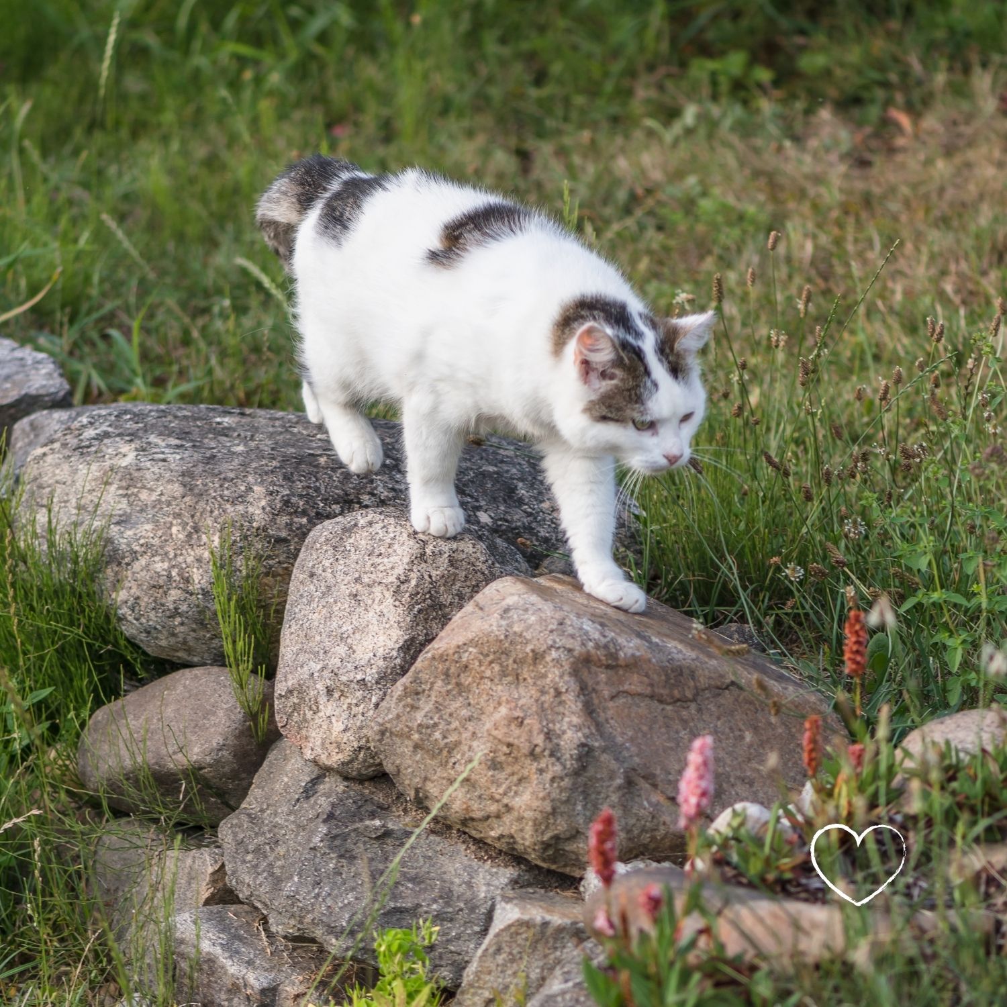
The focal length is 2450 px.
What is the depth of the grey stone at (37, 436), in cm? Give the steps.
Edges: (14, 475), (84, 406)
Actual size ≈ 31.6 cm
Apparent size = √((84 - 14)² + (475 - 406)²) = 98 px
Distance from the camera = focal length × actual size / apparent size = 2450 × 31.6 / 98 = 790.0 cm
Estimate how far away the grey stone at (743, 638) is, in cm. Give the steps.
Edges: (715, 629), (766, 650)
Actual size ≈ 14.2 cm
Apparent size = √((766 - 715)² + (650 - 629)²) = 55 px
Distance from the camera = focal length × actual size / apparent size = 2450 × 14.2 / 55 = 632.5 cm
